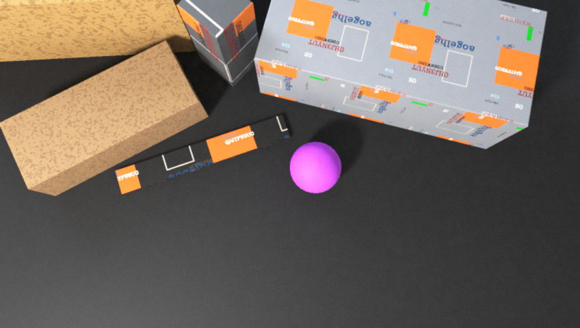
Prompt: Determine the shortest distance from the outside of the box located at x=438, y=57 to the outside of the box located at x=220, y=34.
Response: Approx. 0.8cm

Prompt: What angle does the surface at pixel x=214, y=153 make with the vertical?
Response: Approx. 90°

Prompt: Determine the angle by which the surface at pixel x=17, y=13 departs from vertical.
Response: Approx. 0°

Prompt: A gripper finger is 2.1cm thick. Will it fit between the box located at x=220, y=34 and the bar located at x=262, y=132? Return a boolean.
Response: True

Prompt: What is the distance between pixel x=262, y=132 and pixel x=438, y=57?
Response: Approx. 15.8cm

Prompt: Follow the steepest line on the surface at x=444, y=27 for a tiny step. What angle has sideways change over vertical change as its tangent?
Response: Approx. 90°

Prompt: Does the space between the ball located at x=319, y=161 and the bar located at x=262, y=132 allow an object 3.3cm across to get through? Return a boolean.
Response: False

